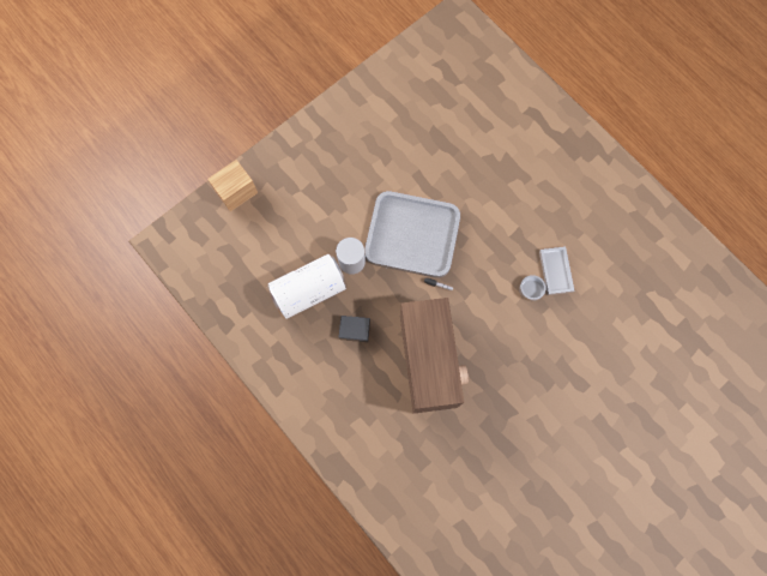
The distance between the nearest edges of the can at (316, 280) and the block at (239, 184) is 6.5 in.
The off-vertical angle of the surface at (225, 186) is 90 deg.
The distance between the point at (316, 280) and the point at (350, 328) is 3.9 in.
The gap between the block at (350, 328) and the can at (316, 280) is 1.4 in.
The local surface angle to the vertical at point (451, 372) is 90 deg.
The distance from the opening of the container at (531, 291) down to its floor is 0.7 in.
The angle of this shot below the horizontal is 76 deg.
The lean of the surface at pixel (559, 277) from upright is 90 deg.
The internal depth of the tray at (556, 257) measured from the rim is 0.3 in.
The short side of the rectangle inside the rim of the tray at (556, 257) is 1.4 in.
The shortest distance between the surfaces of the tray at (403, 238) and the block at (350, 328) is 3.9 in.
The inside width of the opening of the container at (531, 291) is 1.5 in.
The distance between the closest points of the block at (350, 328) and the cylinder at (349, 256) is 3.1 in.
